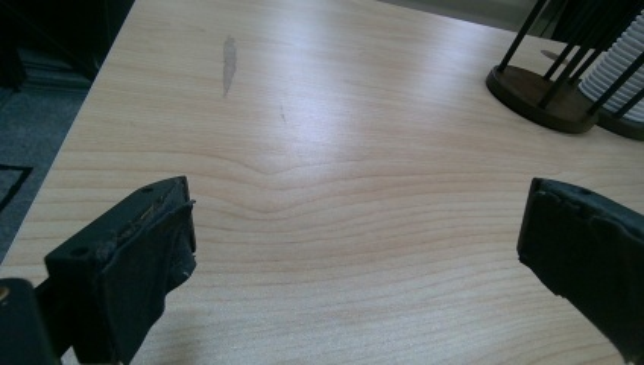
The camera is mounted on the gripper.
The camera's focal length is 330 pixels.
Which is farther away in this picture, pixel (315, 70) or the cup holder at (541, 95)?
the cup holder at (541, 95)
Measured from the camera, is pixel (371, 265) farther than pixel (375, 28)? Yes or no?
no
What's the depth to pixel (380, 341)?
12.1 cm
Give the range difference of pixel (49, 34) relative to pixel (520, 292).
85.9 cm
Find the depth of pixel (122, 158).
15.2 cm
